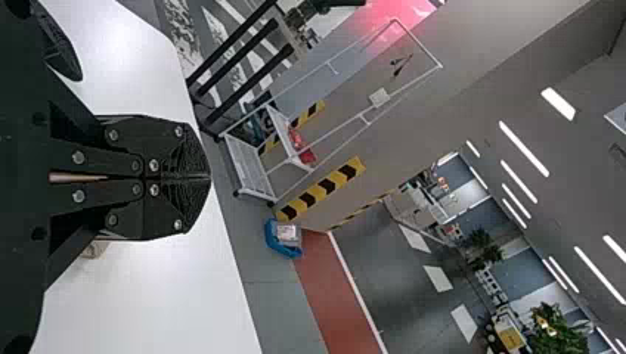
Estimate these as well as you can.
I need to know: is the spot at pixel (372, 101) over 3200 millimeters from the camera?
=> nope
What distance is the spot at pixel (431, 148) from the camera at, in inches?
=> approx. 100.5 inches
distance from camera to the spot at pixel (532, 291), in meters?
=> approx. 12.598 meters
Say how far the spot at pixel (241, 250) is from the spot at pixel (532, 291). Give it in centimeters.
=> approx. 1451.9 centimeters
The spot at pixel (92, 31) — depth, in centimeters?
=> approx. 63.6 centimeters
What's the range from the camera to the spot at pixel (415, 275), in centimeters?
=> approx. 540.8 centimeters
